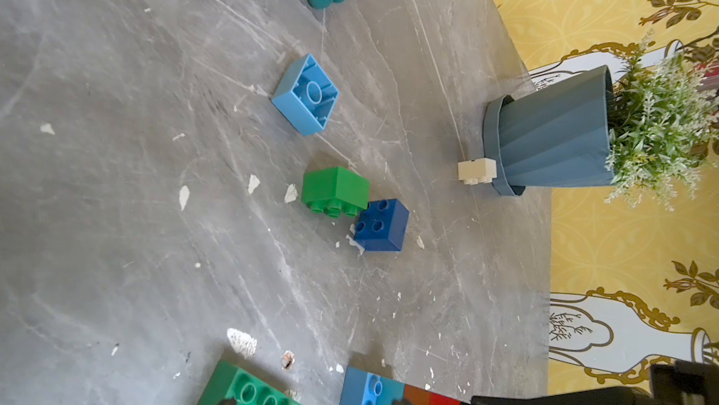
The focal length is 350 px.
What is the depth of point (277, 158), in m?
0.22
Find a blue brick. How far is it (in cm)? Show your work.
Pixel: (304, 98)
Edges: (285, 116), (329, 77)
Apparent size = √((329 - 285)² + (116 - 77)²) = 59 px
Real size ≈ 3.9 cm
Depth = focal length × real size / apparent size = 350 × 3.9 / 59 = 23.1 cm
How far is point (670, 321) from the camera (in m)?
0.60
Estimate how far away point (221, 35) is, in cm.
19.7
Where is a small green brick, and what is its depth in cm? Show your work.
Pixel: (335, 189)
Edges: (302, 189), (369, 195)
Apparent size = √((369 - 302)² + (195 - 189)²) = 67 px
Real size ≈ 4.4 cm
Depth = focal length × real size / apparent size = 350 × 4.4 / 67 = 23.0 cm
